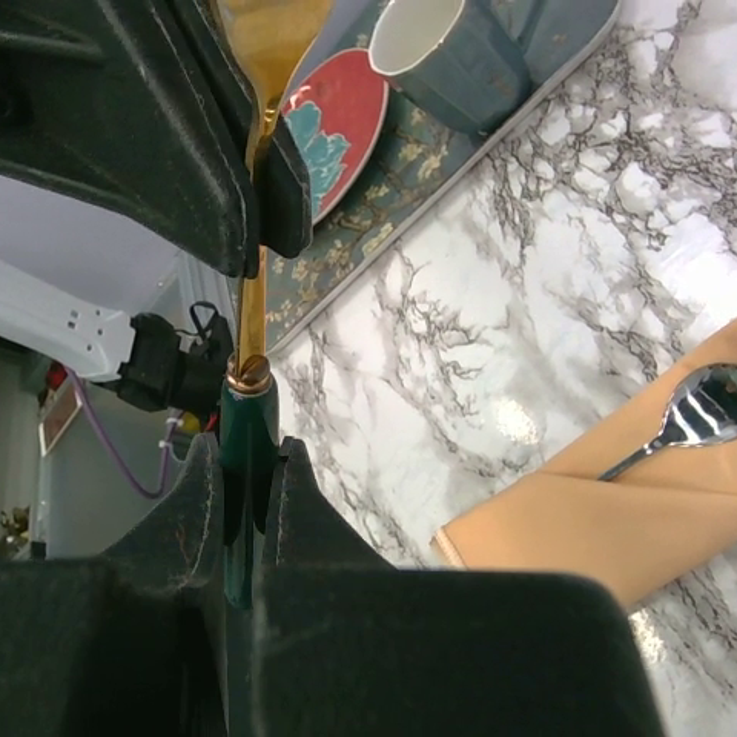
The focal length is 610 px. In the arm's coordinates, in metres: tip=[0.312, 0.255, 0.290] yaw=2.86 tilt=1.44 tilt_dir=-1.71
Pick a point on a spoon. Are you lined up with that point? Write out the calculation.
Spoon: pixel (716, 406)
Going straight down, the gripper lands at: (643, 573)
Gap right in the image ≈ 0.057 m
Gap up in the image ≈ 0.071 m
Image right, in the arm's axes = (cos(yaw), sin(yaw)) = (cos(2.86), sin(2.86)) = (-0.961, 0.278)
Image up, in the arm's axes = (-sin(yaw), cos(yaw)) = (-0.278, -0.961)
Move = gap right · image right + gap up · image up = 0.057 · (-0.961, 0.278) + 0.071 · (-0.278, -0.961) = (-0.075, -0.052) m
Goal = tip + move = (0.312, 0.255) + (-0.075, -0.052) = (0.237, 0.203) m
Distance to move = √((-0.075)² + (-0.052)²) = 0.091 m
Lined up (within 0.02 m)? 0.091 ≥ 0.02, so no
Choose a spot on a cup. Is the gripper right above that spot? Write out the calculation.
Cup: pixel (447, 54)
Going straight down, the gripper lands at: (643, 573)
Gap right in the image ≈ 0.000 m
Gap up in the image ≈ 0.327 m
Image right, in the arm's axes = (cos(yaw), sin(yaw)) = (cos(2.86), sin(2.86)) = (-0.961, 0.278)
Image up, in the arm's axes = (-sin(yaw), cos(yaw)) = (-0.278, -0.961)
Move = gap right · image right + gap up · image up = 0.000 · (-0.961, 0.278) + 0.327 · (-0.278, -0.961) = (-0.091, -0.314) m
Goal = tip + move = (0.312, 0.255) + (-0.091, -0.314) = (0.221, -0.059) m
Distance to move = √((-0.091)² + (-0.314)²) = 0.327 m
Lined up (within 0.02 m)? 0.327 ≥ 0.02, so no
